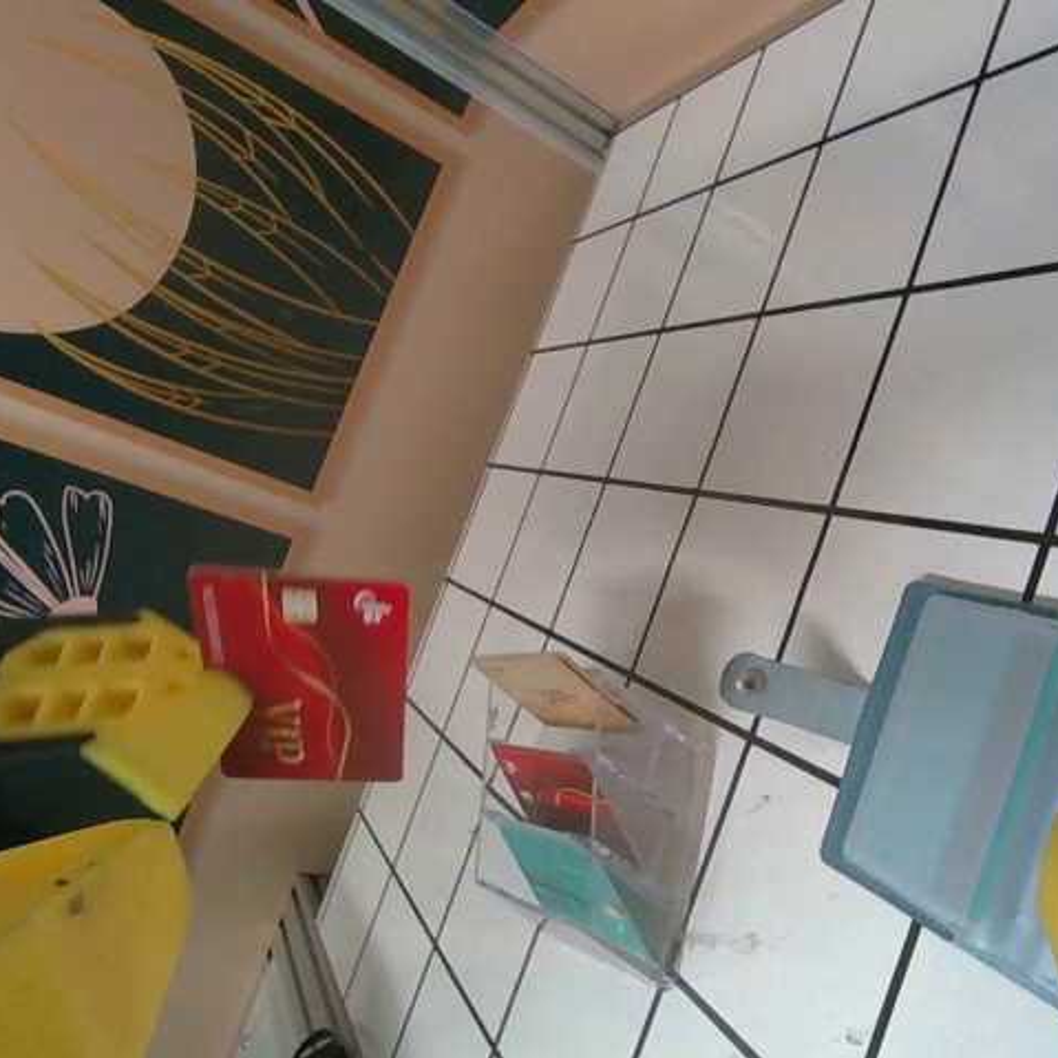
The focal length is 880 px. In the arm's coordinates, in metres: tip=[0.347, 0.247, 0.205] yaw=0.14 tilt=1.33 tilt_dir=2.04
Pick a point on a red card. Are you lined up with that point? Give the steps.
Red card: pixel (301, 674)
Where the gripper would land if it went straight down: right of the picture
Gap right in the picture: about -0.133 m
Gap up in the picture: about 0.088 m
Picture right, in the arm's axes = (cos(yaw), sin(yaw)) = (cos(0.14), sin(0.14)) = (0.990, 0.140)
Picture up, in the arm's axes = (-sin(yaw), cos(yaw)) = (-0.140, 0.990)
Move = gap right * picture right + gap up * picture up = -0.133 * (0.990, 0.140) + 0.088 * (-0.140, 0.990) = (-0.144, 0.068) m
Goal = tip + move = (0.347, 0.247) + (-0.144, 0.068) = (0.203, 0.315) m
Distance to move = sqrt((-0.144)^2 + 0.068^2) = 0.159 m
Lined up (within 0.02 m)? 0.159 >= 0.02, so no
